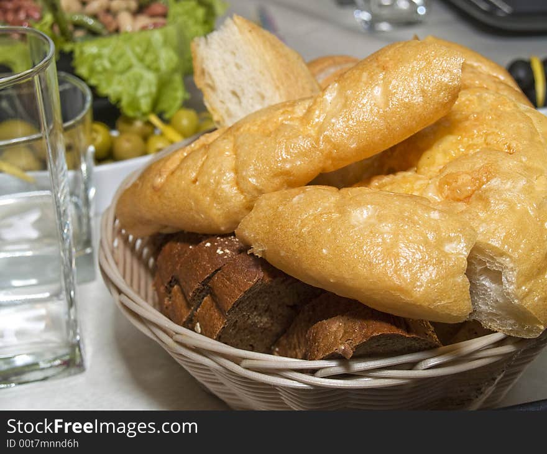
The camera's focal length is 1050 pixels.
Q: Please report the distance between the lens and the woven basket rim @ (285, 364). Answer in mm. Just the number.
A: 462
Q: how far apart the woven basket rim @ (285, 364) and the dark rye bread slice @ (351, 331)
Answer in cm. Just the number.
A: 3.3
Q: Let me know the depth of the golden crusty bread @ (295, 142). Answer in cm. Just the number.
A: 49.3
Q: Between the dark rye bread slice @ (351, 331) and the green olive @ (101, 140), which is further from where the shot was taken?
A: green olive
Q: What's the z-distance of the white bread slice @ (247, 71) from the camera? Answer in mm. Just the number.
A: 581
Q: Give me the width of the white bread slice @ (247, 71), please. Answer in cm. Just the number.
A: 7.0
